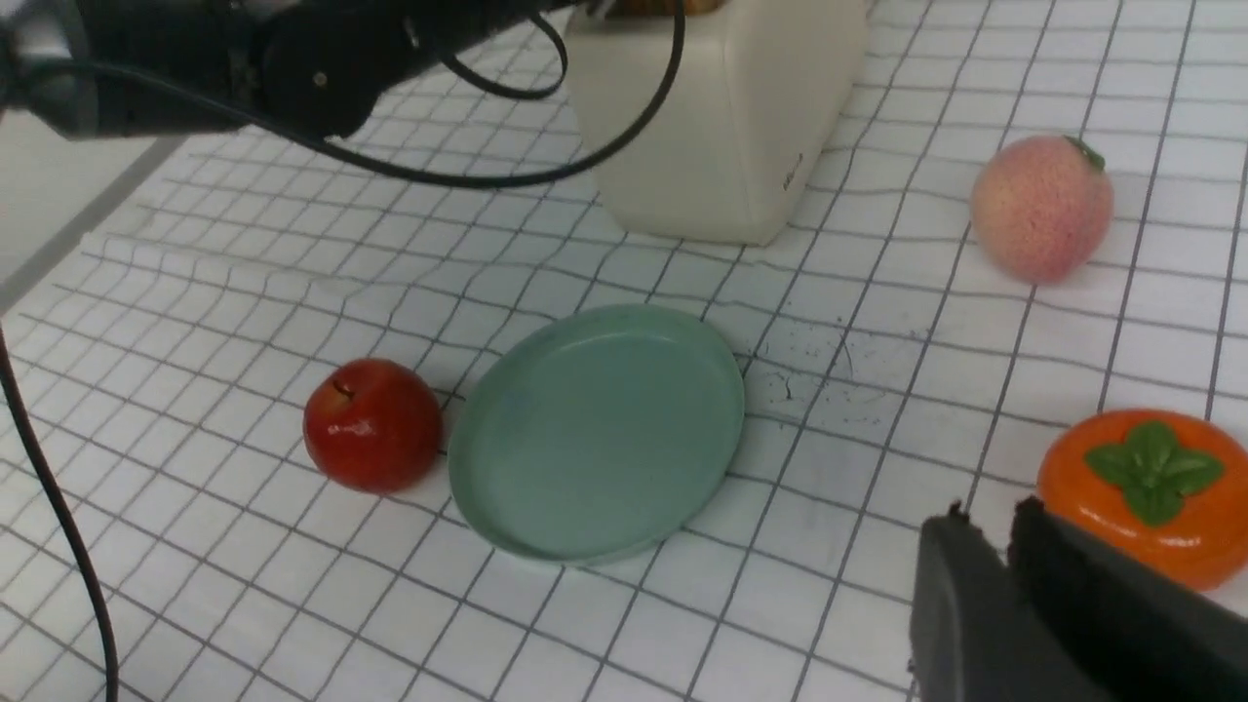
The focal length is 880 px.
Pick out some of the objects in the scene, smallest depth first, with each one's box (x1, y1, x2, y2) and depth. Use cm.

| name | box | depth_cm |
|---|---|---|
| orange persimmon | [1037, 409, 1248, 592] | 36.8 |
| pink peach | [971, 135, 1113, 285] | 47.9 |
| red apple | [303, 358, 443, 494] | 52.8 |
| green plate | [448, 304, 745, 565] | 54.3 |

